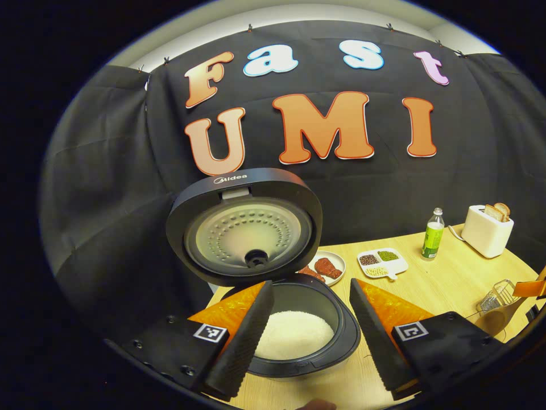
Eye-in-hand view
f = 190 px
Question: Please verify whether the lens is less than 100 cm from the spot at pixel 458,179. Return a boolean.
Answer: True

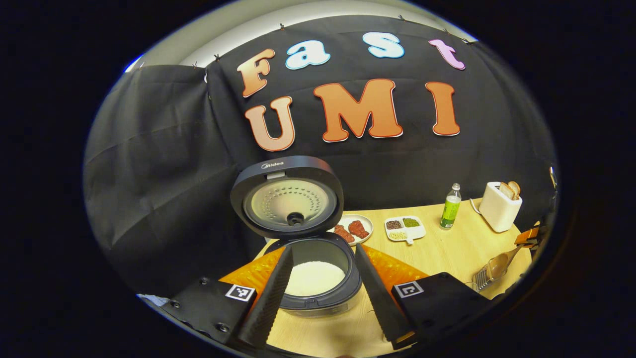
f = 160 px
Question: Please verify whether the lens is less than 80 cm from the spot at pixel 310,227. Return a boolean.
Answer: True

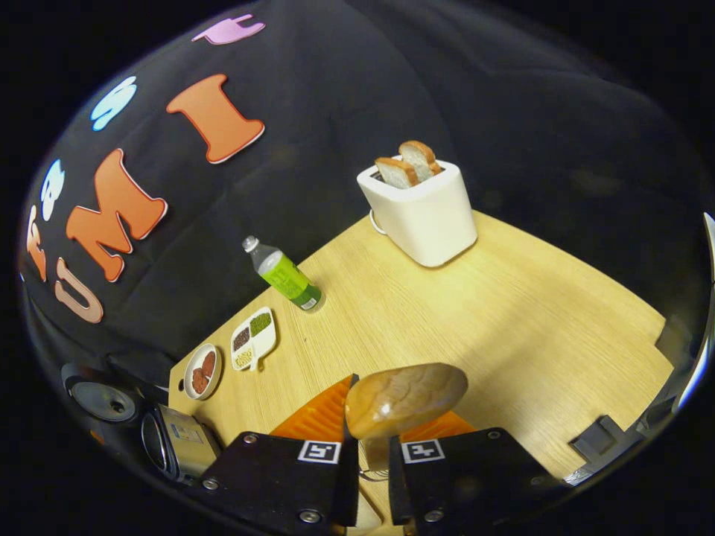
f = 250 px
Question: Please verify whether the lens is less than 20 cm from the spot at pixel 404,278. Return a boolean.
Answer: False

